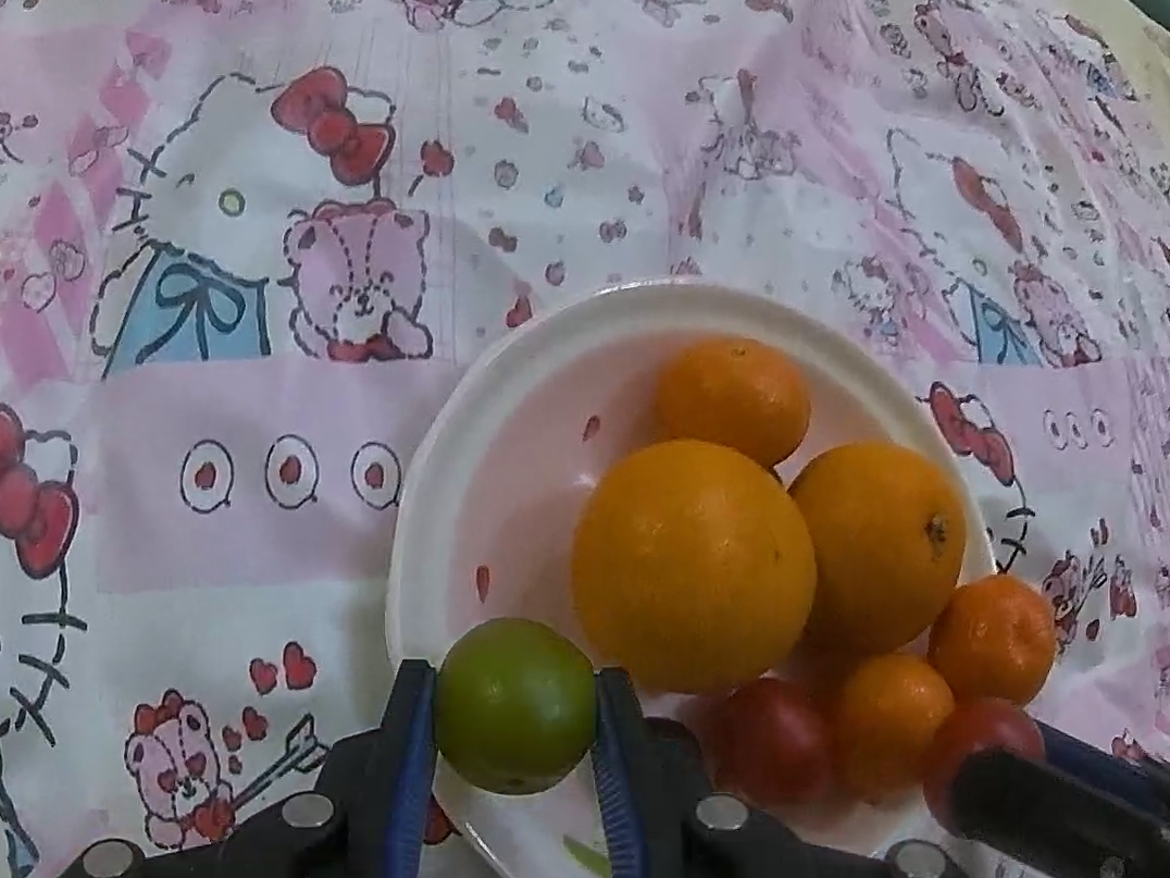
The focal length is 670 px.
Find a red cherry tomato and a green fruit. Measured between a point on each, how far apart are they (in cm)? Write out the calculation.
Red cherry tomato: pixel (986, 722), depth ≈ 11.5 cm
Green fruit: pixel (515, 703), depth ≈ 10.8 cm
Offset across the image ≈ 10.5 cm
Depth offset = 11.5 - 10.8 = 0.7 cm
Distance = √(offset across the image² + depth offset²) = √(10.5² + 0.7²) = 10.5 cm
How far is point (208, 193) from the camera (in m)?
0.18
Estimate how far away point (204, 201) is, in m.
0.18
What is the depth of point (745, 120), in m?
0.23
